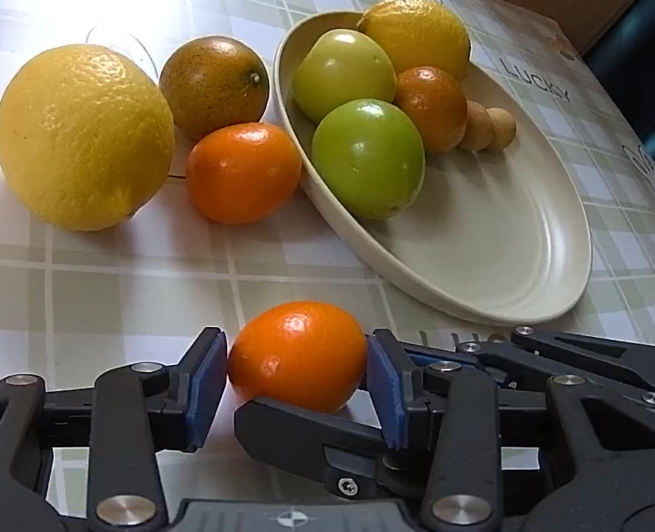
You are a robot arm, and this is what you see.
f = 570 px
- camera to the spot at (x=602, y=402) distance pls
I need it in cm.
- 8.9 centimetres
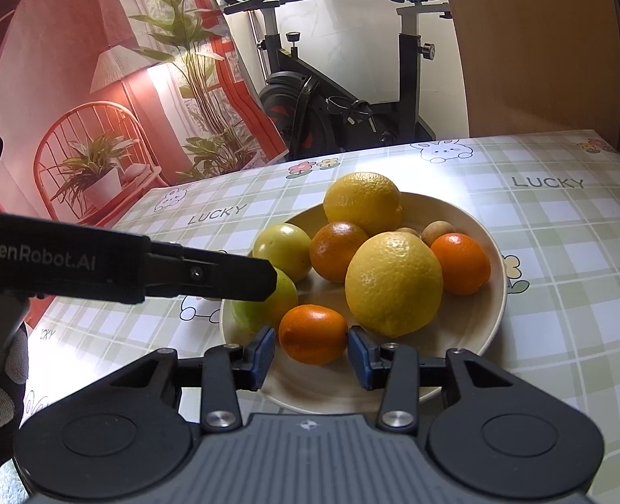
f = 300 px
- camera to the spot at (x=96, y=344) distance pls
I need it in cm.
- 25.6 centimetres
